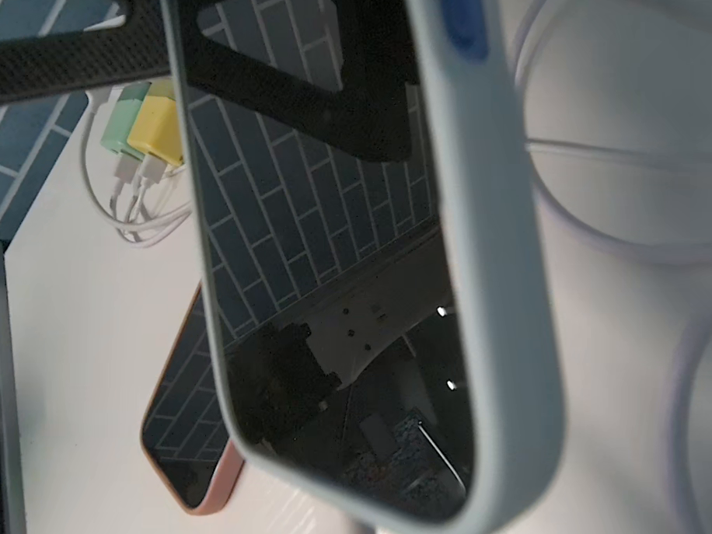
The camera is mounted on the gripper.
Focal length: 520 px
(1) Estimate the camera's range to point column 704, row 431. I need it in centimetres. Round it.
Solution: About 12 centimetres from the camera.
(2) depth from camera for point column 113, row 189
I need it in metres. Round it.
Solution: 0.40 metres from the camera.
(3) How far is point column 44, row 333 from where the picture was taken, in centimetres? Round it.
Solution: Depth: 41 centimetres.
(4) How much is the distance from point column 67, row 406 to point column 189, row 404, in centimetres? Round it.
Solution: roughly 15 centimetres
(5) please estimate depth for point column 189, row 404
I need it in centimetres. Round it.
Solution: I'd say 25 centimetres.
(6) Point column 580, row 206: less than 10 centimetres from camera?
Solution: Nope
